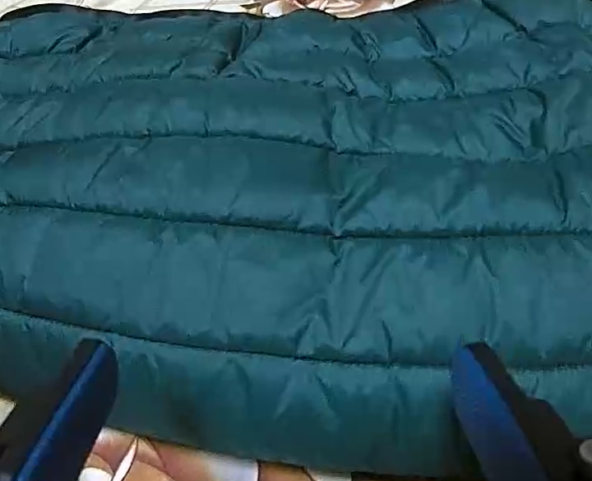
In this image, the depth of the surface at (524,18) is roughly 23.5 centimeters.
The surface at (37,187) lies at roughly 18.9 centimeters from the camera.
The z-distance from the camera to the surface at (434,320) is 15.1 centimeters.
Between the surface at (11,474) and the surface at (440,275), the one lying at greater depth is the surface at (440,275).
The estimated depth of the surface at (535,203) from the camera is 16.5 centimeters.
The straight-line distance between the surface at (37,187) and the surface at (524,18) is 25.7 centimeters.
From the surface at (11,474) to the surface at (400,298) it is 12.1 centimeters.
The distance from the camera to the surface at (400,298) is 15.6 centimeters.
